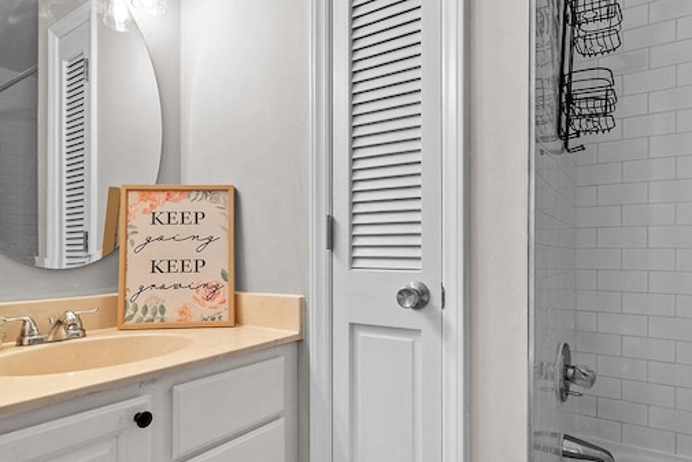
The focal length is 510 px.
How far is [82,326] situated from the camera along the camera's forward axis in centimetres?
146

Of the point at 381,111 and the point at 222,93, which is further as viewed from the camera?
the point at 222,93

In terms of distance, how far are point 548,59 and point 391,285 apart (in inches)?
28.6

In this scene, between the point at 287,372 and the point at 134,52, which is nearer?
the point at 287,372

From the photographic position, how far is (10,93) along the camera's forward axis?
142 cm

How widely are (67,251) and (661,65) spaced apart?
6.72ft

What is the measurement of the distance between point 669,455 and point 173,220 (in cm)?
183

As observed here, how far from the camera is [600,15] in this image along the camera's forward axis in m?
1.83

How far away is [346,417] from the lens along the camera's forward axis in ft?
4.56

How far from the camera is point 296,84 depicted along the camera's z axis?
152 cm

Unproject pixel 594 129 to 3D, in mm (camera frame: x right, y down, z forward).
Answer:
(894, -365, 1829)

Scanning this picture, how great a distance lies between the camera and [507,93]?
1159 mm

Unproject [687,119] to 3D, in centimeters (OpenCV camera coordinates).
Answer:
(117, -38, 174)

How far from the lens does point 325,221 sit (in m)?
1.44

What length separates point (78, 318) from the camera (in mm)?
1438

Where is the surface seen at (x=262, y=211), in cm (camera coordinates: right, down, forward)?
(-26, -6, 159)

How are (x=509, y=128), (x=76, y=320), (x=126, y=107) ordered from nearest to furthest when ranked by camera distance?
(x=509, y=128), (x=76, y=320), (x=126, y=107)

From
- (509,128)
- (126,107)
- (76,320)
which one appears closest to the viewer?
(509,128)

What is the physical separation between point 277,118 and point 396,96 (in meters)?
0.41

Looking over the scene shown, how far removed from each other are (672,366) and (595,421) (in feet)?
1.07

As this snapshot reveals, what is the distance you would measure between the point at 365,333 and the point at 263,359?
0.92 feet

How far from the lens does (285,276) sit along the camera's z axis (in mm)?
1533

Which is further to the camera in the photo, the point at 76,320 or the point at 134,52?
the point at 134,52
